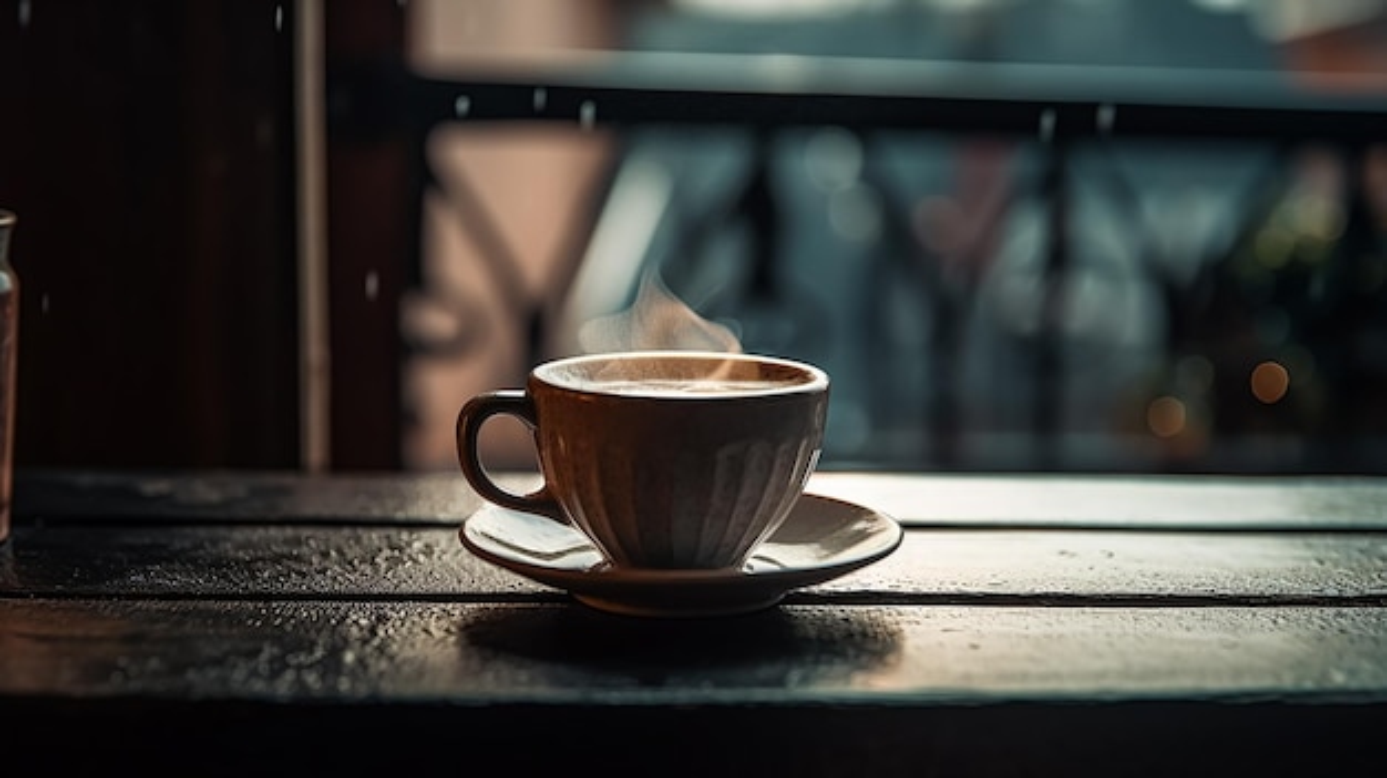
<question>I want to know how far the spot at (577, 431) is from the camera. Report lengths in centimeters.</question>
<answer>I'd say 82.0 centimetres.</answer>
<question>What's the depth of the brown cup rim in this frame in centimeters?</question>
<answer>The camera is 87.4 centimetres from the brown cup rim.</answer>
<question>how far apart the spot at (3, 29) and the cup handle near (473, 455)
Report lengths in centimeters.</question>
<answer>Looks like 55.3 centimetres.</answer>
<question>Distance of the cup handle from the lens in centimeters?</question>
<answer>The camera is 85.4 centimetres from the cup handle.</answer>
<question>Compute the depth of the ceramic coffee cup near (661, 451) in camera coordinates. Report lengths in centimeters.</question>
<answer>The ceramic coffee cup near (661, 451) sits about 81.1 centimetres away.</answer>
